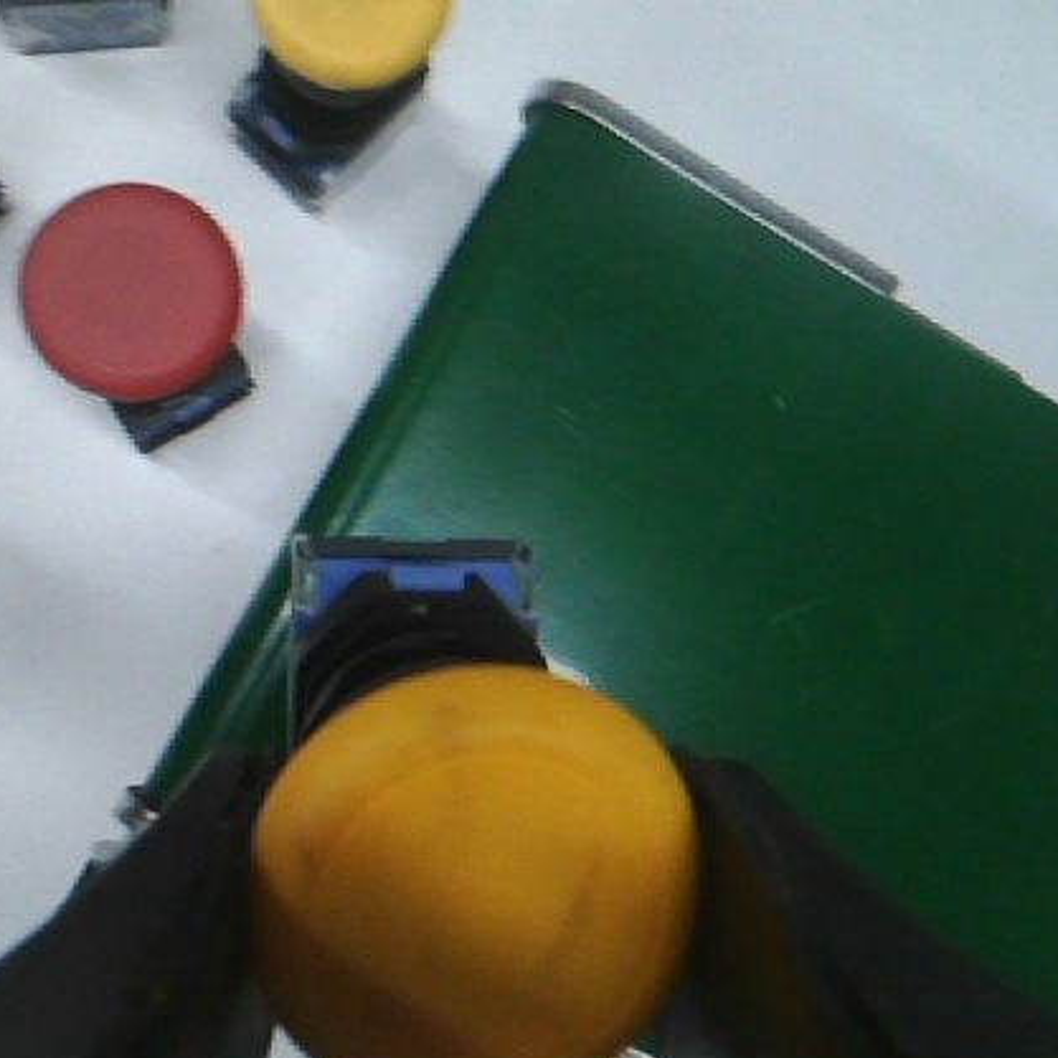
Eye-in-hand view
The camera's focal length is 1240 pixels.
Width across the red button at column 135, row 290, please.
approximately 3.8 cm
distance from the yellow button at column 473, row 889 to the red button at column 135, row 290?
approximately 15.1 cm
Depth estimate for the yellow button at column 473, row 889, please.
approximately 10.0 cm
